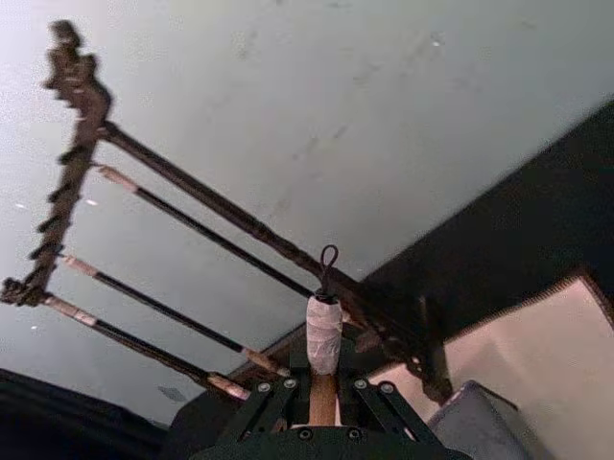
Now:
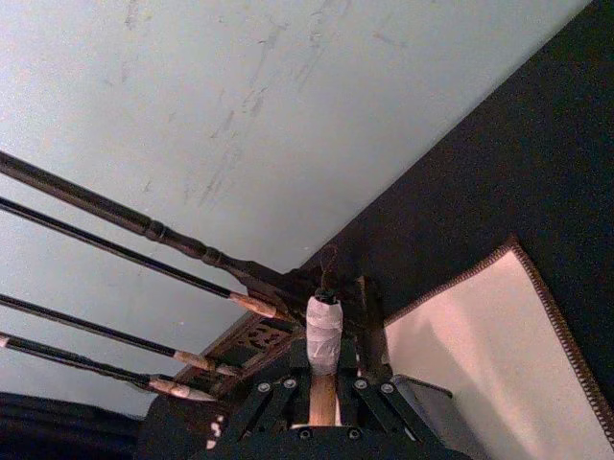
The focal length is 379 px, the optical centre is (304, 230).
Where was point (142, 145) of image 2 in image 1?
[230, 159]
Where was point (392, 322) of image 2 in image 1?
[453, 341]
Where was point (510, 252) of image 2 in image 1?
[579, 281]
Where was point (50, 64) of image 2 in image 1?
[168, 84]
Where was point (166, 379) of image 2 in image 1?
[222, 377]
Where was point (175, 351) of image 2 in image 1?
[242, 347]
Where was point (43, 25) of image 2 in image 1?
[172, 52]
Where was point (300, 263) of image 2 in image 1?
hidden
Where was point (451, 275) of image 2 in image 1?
[516, 300]
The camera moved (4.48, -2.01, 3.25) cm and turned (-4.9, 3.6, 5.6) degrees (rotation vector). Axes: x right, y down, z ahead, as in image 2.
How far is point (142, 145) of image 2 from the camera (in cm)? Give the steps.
Match in image 1: (230, 159)
Lens distortion: small
Without the rotation = (230, 159) rotated by (4.9, -3.6, -5.6) degrees = (195, 133)
Disparity in x = 195 - 142 = 53 px
Pixels from centre = 195 - 304 = -109 px
Depth = (focal length × move right - pixels from centre × move ahead) / disparity = (379 × 4.48 - (-109) × 3.25) / 53 = (1697.92 - (-354.25)) / 53 = 2052.17 / 53 = 38.7 cm
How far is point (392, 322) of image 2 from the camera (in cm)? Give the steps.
Match in image 1: (453, 341)
Lens distortion: small
Without the rotation = (453, 341) rotated by (4.9, -3.6, -5.6) degrees = (432, 291)
Disparity in x = 432 - 392 = 40 px
Pixels from centre = 432 - 304 = 128 px
Depth = (focal length × move right - pixels from centre × move ahead) / disparity = (379 × 4.48 - 128 × 3.25) / 40 = (1697.92 - 416) / 40 = 1281.92 / 40 = 32.0 cm
